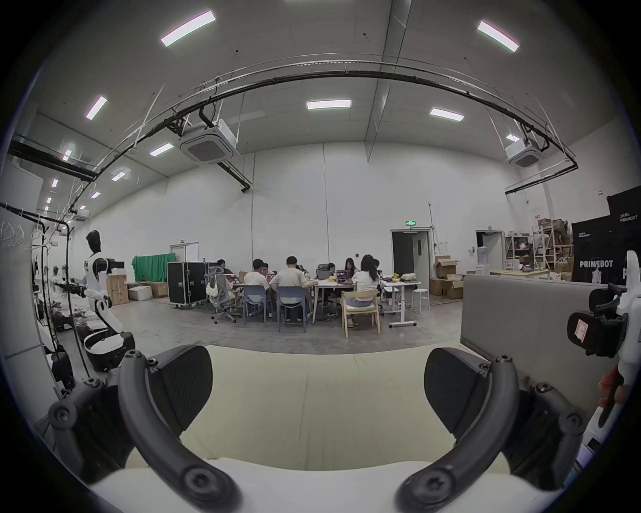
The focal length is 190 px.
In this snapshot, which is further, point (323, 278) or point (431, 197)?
point (431, 197)

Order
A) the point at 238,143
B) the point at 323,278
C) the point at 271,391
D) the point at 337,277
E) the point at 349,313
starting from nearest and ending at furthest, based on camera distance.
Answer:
1. the point at 271,391
2. the point at 349,313
3. the point at 337,277
4. the point at 323,278
5. the point at 238,143

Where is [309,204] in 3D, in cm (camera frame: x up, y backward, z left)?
(174.5, -613.9, 36.5)

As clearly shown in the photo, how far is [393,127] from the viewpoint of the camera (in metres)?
5.089

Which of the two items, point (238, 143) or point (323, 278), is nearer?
point (323, 278)

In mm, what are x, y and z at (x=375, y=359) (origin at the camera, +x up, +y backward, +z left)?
(-673, -1108, -362)

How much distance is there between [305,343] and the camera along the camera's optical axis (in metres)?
2.570

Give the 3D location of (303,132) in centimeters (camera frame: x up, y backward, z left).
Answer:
(420.4, -550.3, 58.4)

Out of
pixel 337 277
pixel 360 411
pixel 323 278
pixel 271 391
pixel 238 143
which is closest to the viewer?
pixel 360 411

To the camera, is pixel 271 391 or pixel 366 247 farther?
pixel 366 247

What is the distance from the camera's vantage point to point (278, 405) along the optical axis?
0.683 m

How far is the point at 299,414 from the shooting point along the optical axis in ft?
2.063

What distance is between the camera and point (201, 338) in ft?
8.154

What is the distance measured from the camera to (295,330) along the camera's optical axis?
10.255ft

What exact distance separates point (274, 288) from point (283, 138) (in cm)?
533.2

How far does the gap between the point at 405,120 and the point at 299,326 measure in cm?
654.9

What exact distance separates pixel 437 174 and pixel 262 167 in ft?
21.671

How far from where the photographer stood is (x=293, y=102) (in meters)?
4.036

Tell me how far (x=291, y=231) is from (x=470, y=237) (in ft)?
21.940

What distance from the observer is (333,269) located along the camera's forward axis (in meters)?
4.512

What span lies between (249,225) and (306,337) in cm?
475.4

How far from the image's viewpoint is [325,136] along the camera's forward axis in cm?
577.0

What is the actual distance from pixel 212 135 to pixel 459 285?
6.527 meters
